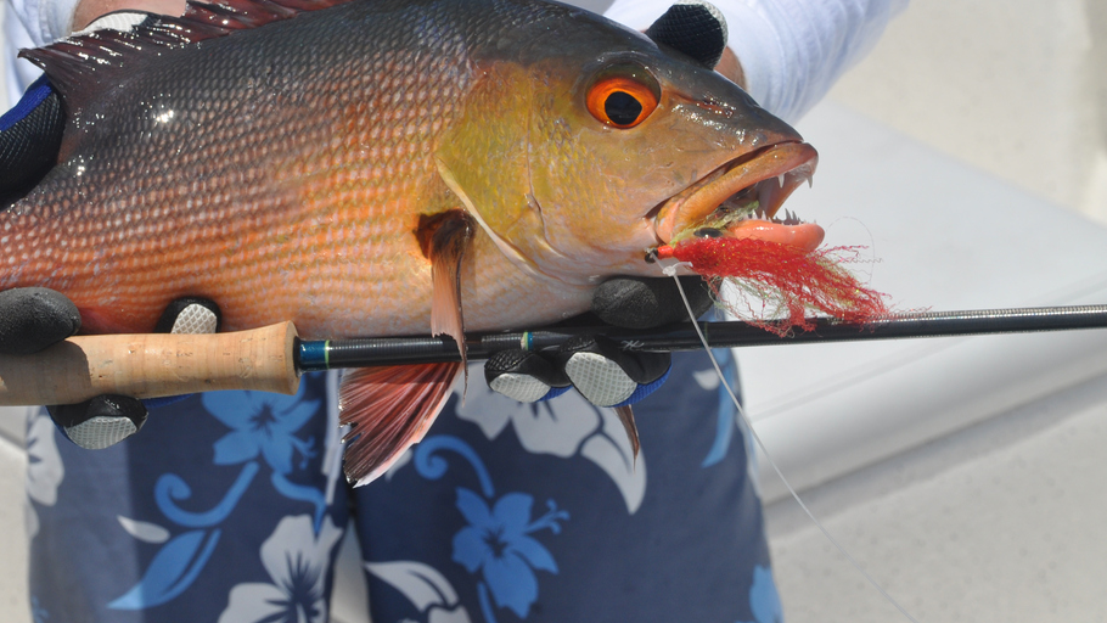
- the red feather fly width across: 1.2 in
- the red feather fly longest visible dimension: 3.3 in
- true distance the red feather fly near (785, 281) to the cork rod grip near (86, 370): 10.2 in
